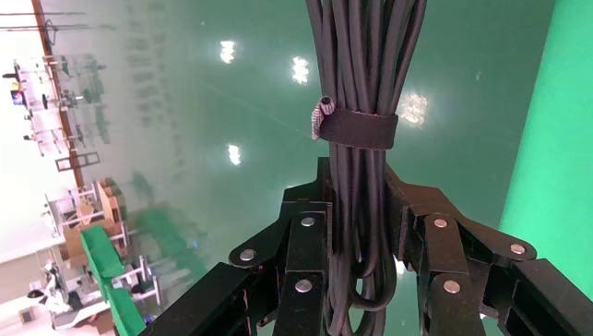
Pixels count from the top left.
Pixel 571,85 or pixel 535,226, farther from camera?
pixel 535,226

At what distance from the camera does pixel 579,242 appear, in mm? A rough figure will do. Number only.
446

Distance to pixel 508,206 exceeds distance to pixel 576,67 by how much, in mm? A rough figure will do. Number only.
118

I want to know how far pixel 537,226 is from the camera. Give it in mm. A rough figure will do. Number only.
485

